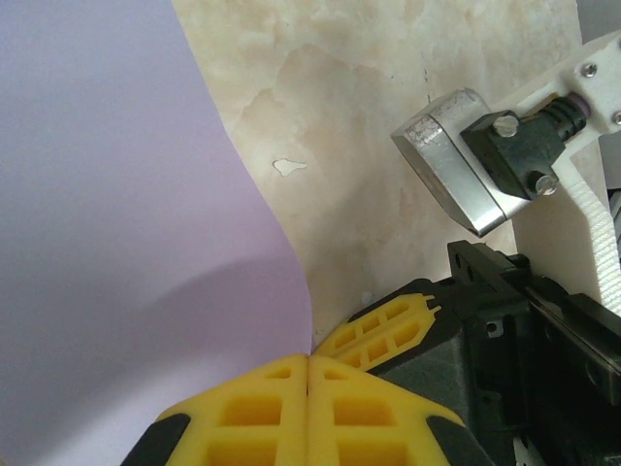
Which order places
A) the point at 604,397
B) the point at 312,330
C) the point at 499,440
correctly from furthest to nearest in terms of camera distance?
the point at 312,330
the point at 499,440
the point at 604,397

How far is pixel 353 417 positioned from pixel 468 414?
6.1cm

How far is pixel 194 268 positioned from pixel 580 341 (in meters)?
0.114

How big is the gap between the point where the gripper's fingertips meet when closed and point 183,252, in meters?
0.059

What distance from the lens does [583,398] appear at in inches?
4.02

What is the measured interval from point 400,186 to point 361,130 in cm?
3.8

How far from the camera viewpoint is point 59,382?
0.103 m

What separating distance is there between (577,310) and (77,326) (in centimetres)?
14.0

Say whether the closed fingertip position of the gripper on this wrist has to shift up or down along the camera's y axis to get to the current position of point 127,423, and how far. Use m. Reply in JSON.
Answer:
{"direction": "down", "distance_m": 0.022}

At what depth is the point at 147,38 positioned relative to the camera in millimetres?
120

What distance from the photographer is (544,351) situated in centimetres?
11.5

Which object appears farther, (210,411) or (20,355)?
(20,355)

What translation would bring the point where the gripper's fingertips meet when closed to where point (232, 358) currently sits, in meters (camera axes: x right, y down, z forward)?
(-0.026, 0.009, 0.042)

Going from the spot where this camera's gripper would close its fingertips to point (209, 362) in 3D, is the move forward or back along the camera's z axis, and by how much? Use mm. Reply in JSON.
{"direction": "forward", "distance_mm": 37}

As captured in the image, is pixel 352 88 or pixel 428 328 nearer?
pixel 428 328

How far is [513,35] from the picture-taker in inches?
11.70

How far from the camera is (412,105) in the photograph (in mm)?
209

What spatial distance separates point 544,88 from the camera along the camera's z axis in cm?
10.2

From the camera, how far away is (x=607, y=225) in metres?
0.102

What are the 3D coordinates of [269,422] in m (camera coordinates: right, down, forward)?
(-0.007, 0.036, 0.073)

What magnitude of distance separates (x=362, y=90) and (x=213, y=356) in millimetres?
137

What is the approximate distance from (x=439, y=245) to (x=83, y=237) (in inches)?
7.13

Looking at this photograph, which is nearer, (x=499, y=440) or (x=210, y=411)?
(x=210, y=411)

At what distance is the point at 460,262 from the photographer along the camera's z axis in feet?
0.527

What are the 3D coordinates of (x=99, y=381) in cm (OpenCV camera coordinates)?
(-5.9, 4.2, 10.9)

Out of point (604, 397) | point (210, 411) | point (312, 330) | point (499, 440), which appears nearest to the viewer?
point (210, 411)

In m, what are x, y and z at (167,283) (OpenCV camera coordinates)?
(-0.044, 0.015, 0.122)
